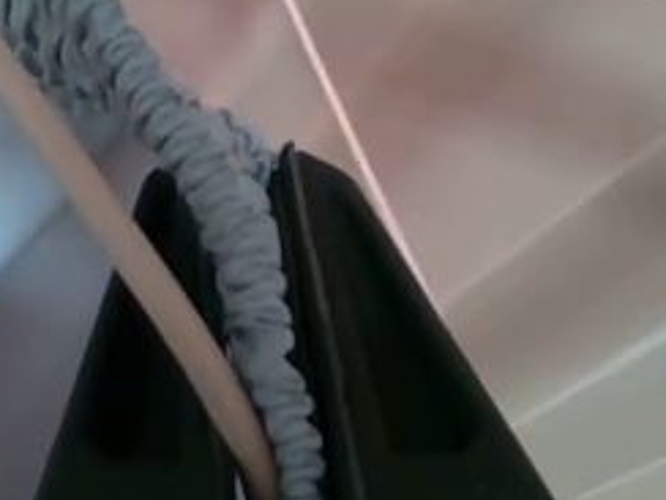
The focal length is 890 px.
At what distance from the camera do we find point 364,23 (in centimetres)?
54.9

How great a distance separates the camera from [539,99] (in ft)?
2.054

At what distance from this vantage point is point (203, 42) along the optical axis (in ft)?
1.800

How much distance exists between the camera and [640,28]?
1.913 feet

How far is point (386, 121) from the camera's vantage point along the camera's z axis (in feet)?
2.043

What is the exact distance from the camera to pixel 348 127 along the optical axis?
0.615 m

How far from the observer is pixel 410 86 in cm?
59.8

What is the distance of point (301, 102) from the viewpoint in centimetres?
59.8

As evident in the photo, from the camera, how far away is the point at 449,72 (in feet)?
1.953
